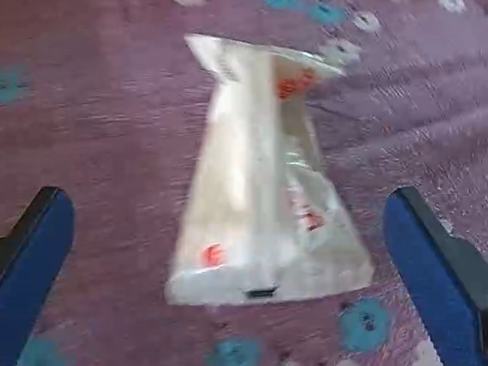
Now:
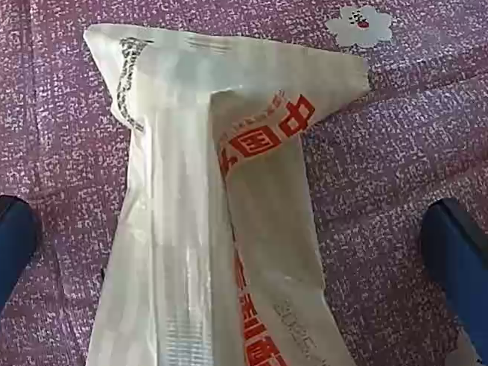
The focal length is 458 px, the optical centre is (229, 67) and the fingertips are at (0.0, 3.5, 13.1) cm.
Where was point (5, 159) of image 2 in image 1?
[128, 108]
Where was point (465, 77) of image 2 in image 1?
[403, 81]
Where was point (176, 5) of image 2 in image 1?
[229, 32]
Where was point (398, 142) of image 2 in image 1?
[362, 112]
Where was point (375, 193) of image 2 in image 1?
[349, 137]
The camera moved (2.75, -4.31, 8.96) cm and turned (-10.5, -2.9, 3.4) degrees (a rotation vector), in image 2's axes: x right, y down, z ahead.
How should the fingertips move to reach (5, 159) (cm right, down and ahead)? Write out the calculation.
Match in image 1: (128, 108)
Lens distortion: too large to triangulate
Estimated depth ≈ 11.8 cm
Right of the camera ≈ -6.4 cm
Down from the camera ≈ 2.6 cm
From the fingertips = (right, down, depth) − fingertips = (-6.4, 2.6, 11.8) − (0.0, 3.5, 13.1) = (-6.4, -0.9, -1.3) cm
Would closing now pinch that exact spot? no
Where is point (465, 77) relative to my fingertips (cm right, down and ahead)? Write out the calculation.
Match in image 1: (403, 81)
Lens distortion: large, but it has little effect on this depth
With the camera's turn undone = (403, 81) rotated by (10.5, 2.9, -3.4) degrees = (431, -16)
Disparity in y = -16 − 77 = -93 px
Pixels from centre = -16 − 67 = -83 px
Depth = (focal length × move down − pixels from centre × move ahead) ÷ disparity = (458 × (-4.31) − (-83) × 8.96) ÷ (-93) = (-1973.98 − (-743.68)) ÷ (-93) = -1230.3 ÷ (-93) = 13.2 cm
Right of the camera ≈ 7.5 cm
Down from the camera ≈ 0.3 cm
From the fingertips = (right, down, depth) − fingertips = (7.5, 0.3, 13.2) − (0.0, 3.5, 13.1) = (7.5, -3.2, 0.1) cm
Would closing now pinch that exact spot? no
